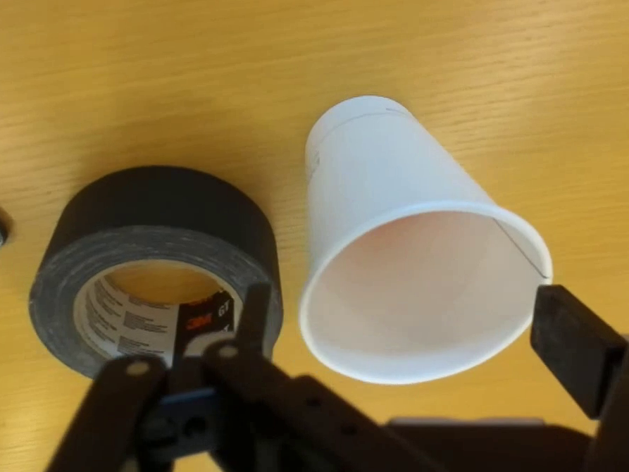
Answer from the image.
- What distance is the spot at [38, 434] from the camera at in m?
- 0.387 meters
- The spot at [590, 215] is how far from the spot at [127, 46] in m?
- 0.269 meters
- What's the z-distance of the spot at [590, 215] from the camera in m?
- 0.310 meters
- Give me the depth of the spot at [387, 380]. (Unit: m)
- 0.199 meters
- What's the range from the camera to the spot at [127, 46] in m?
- 0.216 meters
